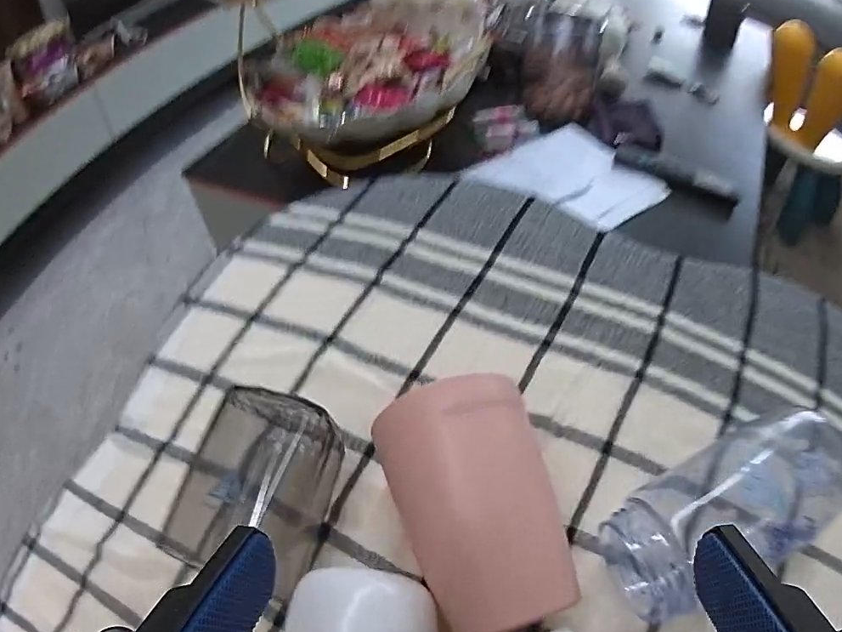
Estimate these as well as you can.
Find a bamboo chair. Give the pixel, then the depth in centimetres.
I don't see a bamboo chair.
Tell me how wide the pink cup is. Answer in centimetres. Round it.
7 cm
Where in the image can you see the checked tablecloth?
(559, 326)
